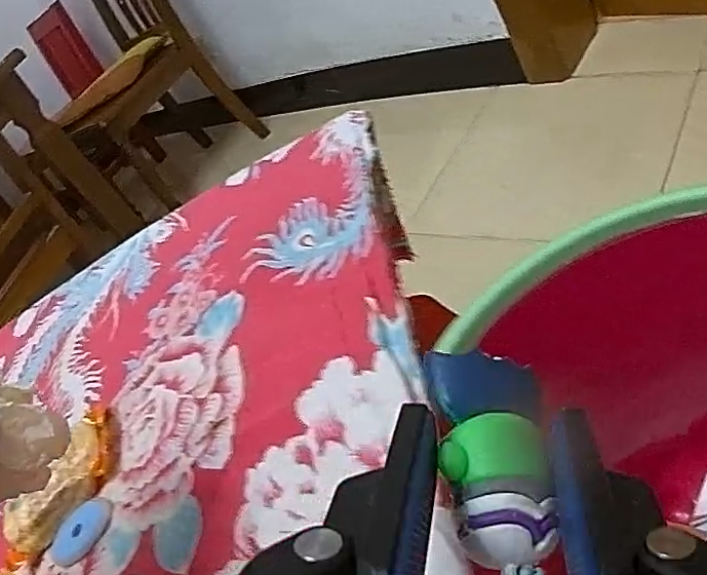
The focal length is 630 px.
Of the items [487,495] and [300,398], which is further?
[300,398]

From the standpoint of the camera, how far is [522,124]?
1.302 m

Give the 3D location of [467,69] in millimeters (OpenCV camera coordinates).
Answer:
(266, -537, 1471)

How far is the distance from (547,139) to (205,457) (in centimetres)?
111.0

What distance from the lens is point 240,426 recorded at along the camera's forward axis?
0.289m

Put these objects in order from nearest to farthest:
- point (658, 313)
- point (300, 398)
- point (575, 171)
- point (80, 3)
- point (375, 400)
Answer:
point (375, 400) < point (300, 398) < point (658, 313) < point (575, 171) < point (80, 3)

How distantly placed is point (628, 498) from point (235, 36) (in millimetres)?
1970

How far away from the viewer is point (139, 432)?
0.333 metres

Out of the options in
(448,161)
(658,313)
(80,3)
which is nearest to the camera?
(658,313)

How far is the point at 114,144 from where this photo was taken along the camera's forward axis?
1.621m

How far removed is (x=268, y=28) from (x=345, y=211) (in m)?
1.564

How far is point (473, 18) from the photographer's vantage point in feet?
4.429

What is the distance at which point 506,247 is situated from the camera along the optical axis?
109.2 centimetres

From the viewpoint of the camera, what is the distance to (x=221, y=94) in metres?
1.855

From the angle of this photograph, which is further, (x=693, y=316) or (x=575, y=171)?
(x=575, y=171)

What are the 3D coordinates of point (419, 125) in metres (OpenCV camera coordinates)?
(0.155, -0.399, 1.523)

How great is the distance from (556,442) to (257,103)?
2.091 m

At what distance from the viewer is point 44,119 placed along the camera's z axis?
1.328 m

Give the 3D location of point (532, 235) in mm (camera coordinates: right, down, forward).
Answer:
(313, -91, 1076)

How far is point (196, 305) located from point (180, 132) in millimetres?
2254

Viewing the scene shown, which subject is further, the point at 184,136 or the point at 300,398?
the point at 184,136

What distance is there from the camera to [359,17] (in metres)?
1.526

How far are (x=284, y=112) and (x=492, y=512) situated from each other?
202.1 cm
